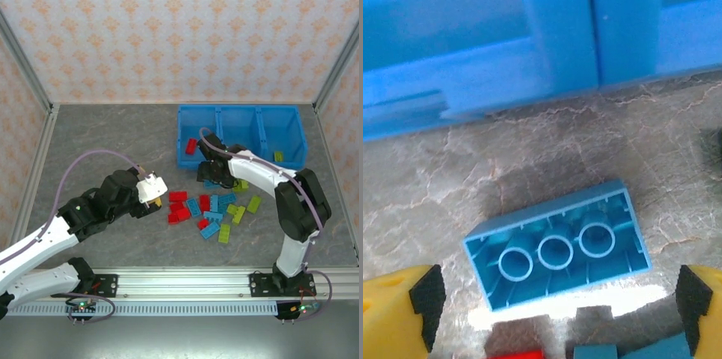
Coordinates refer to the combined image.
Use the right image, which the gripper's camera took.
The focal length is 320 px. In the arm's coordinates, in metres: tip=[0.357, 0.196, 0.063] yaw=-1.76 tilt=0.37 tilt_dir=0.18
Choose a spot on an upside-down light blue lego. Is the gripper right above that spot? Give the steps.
Upside-down light blue lego: at (559, 248)
Where the gripper would land: (569, 245)
Error right in the image ≈ -0.005 m
Error up in the image ≈ -0.004 m
Image right, in the arm's axes = (cos(yaw), sin(yaw)) = (cos(-1.76), sin(-1.76)) = (-0.188, -0.982)
Image up, in the arm's axes = (-sin(yaw), cos(yaw)) = (0.982, -0.188)
Move = error right · image right + error up · image up = -0.005 · (-0.188, -0.982) + (-0.004) · (0.982, -0.188) = (-0.003, 0.006) m
Target = tip + move = (0.357, 0.196) + (-0.003, 0.006) = (0.354, 0.202) m
Distance to move = √((-0.003)² + 0.006²) = 0.007 m
Lined up (within 0.02 m)? 0.007 < 0.02, so yes
